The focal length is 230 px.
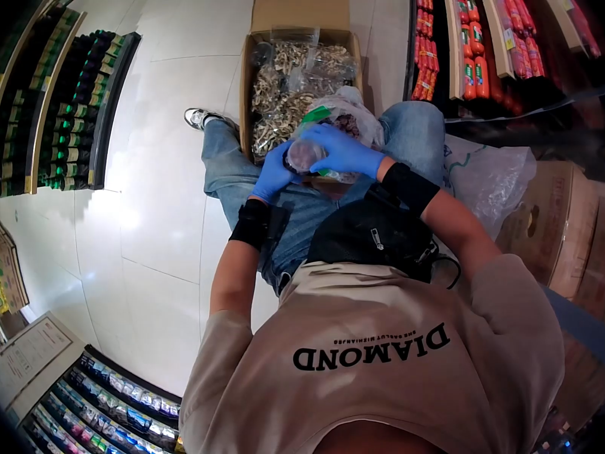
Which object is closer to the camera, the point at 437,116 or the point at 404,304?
the point at 404,304

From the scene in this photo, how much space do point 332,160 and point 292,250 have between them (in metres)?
0.206

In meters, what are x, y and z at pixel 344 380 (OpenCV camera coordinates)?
(0.044, 0.164, 0.207)

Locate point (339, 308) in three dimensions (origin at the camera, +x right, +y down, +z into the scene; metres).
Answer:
(0.057, 0.124, 0.337)

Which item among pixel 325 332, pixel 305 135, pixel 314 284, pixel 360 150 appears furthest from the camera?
pixel 305 135

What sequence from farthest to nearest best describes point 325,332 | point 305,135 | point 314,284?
point 305,135, point 314,284, point 325,332

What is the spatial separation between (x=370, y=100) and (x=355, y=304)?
0.942 m

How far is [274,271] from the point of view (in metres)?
0.505

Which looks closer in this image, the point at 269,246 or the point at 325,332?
the point at 325,332

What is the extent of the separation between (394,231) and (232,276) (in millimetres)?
306

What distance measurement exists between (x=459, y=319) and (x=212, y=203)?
42.61 inches

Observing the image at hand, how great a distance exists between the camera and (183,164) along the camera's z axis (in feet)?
3.261

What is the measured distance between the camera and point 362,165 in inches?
16.69

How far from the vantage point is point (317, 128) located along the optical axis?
0.466 meters

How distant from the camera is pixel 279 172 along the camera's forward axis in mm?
525

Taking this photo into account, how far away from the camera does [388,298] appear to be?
0.313m

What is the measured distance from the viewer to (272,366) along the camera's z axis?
23.7 cm

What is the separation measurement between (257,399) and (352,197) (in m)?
0.423

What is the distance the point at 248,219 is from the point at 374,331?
0.338 m

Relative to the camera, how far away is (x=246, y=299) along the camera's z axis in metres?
0.409

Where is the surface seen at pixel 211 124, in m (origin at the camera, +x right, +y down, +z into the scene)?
(-0.363, -0.405, 0.808)

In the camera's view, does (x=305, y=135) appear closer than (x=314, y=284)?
No

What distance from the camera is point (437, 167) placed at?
45.9 centimetres
